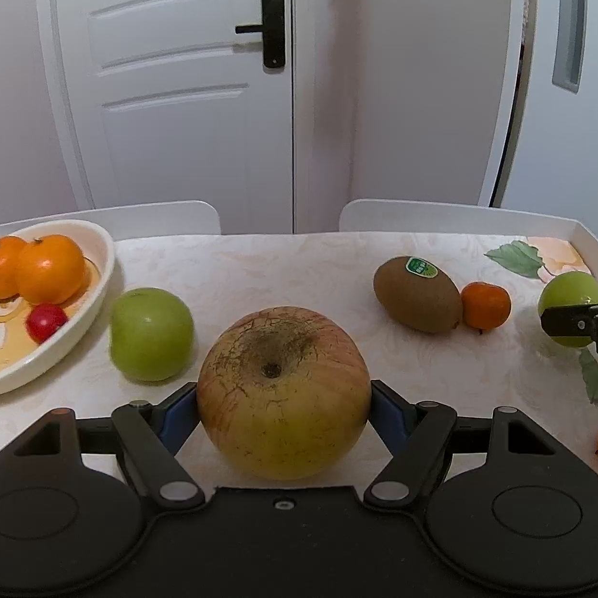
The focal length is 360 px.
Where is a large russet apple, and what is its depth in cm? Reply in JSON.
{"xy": [284, 391], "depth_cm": 11.6}
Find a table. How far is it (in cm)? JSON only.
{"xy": [290, 270], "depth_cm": 27.8}
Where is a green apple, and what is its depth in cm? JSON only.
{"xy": [152, 333], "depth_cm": 17.7}
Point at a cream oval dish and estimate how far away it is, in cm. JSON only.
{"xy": [103, 281], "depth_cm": 21.9}
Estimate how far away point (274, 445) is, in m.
0.113
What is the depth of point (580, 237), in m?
0.285
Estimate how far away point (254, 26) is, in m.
0.788
